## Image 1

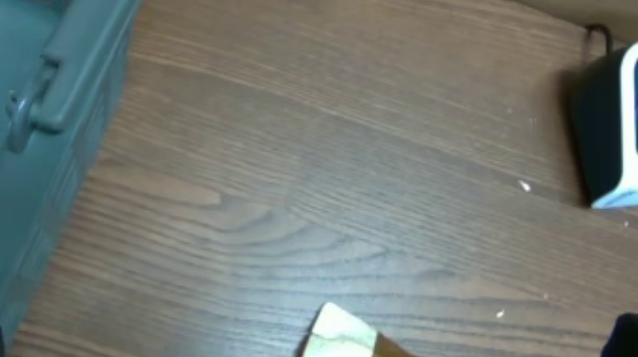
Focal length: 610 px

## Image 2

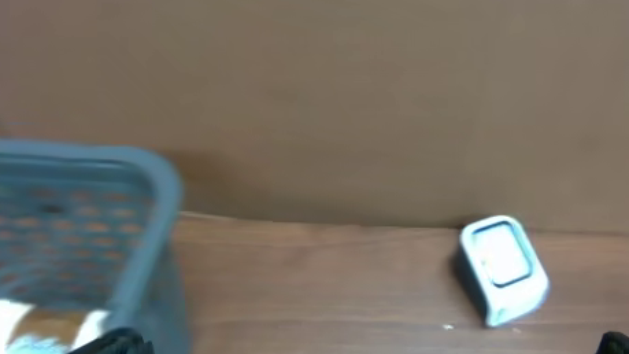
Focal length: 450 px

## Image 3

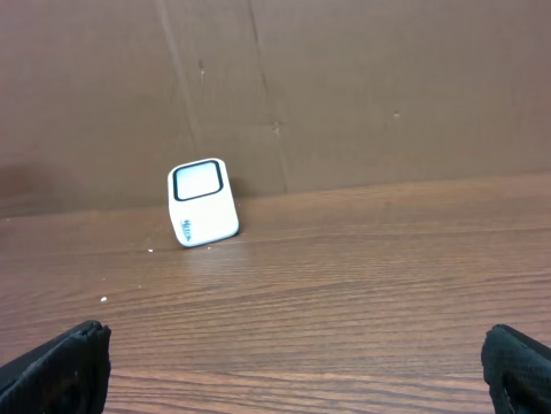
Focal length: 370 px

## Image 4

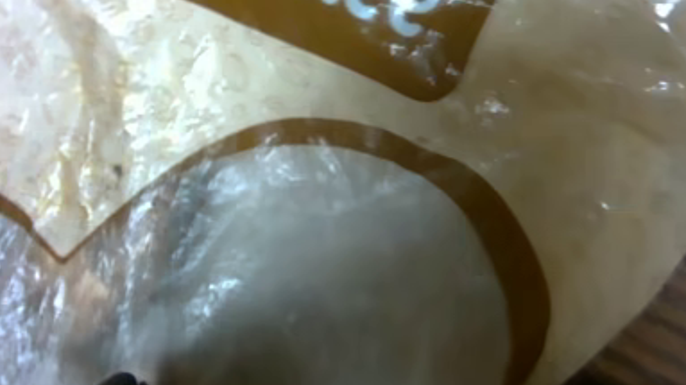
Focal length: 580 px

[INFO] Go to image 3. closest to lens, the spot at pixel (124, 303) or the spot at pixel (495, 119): spot at pixel (124, 303)
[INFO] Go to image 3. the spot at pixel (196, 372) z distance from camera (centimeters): 33.7
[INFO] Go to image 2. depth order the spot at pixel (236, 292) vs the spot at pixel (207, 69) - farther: spot at pixel (236, 292)
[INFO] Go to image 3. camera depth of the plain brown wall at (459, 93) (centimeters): 52.5
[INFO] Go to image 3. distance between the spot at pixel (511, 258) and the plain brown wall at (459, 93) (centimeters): 26.5
